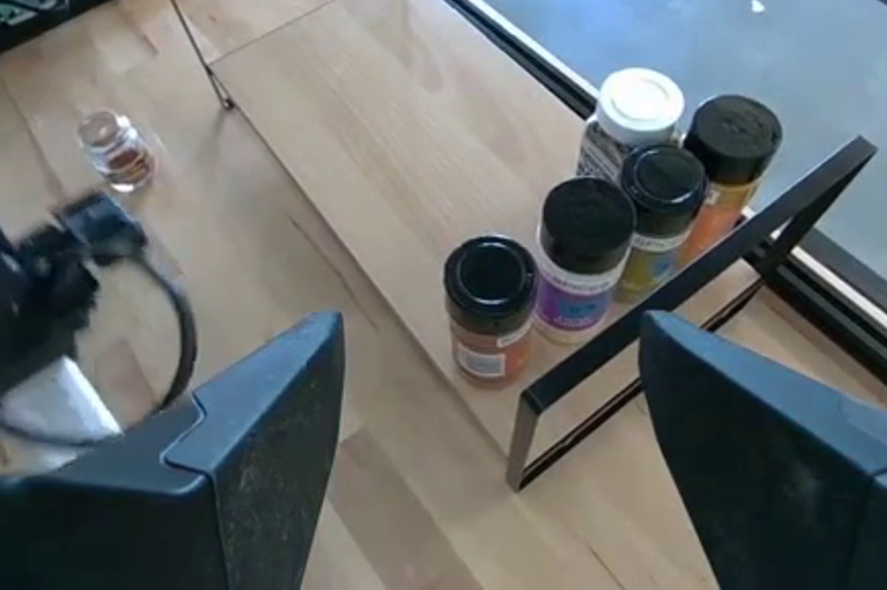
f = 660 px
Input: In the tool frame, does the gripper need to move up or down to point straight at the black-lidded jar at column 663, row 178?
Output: down
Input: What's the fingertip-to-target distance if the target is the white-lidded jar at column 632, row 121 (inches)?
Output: 10.6
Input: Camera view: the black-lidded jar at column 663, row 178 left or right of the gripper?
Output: right
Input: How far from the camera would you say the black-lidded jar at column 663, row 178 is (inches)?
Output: 13.0
